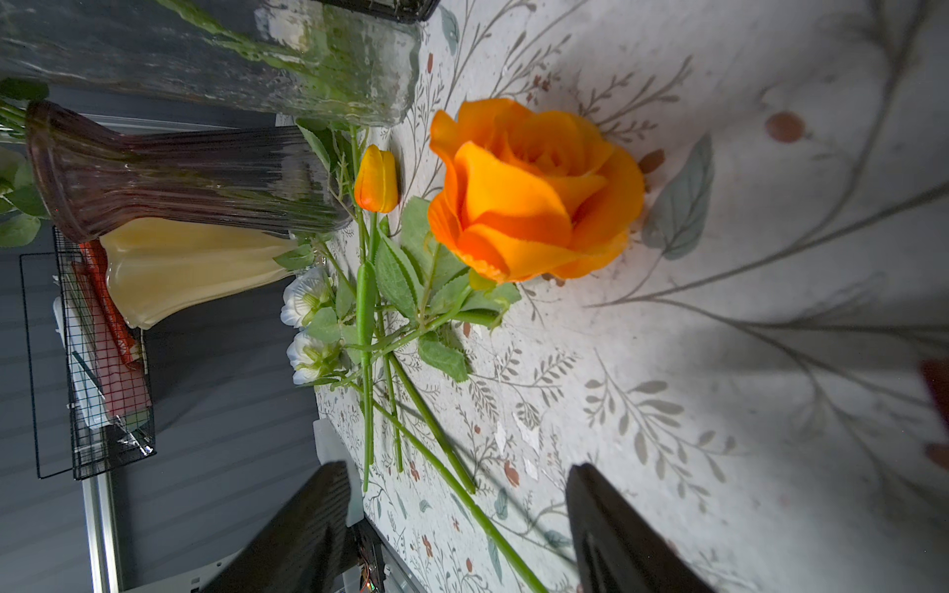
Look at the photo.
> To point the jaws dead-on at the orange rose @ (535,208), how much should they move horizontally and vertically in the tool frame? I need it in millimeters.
right by 20 mm, up by 65 mm
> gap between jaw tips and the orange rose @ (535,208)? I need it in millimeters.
around 75 mm
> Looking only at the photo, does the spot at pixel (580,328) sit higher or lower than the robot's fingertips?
higher
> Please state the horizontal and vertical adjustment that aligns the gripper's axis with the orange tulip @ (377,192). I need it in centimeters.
left by 6.4 cm, up by 3.8 cm
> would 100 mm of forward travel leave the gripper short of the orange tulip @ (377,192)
yes
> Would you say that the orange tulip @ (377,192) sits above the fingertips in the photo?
yes
